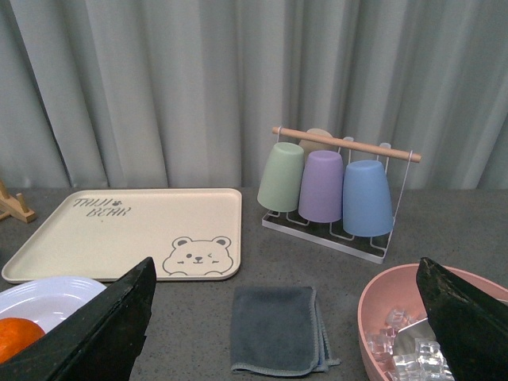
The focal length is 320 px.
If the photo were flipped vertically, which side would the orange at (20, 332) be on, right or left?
Left.
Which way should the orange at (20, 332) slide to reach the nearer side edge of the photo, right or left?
Left.
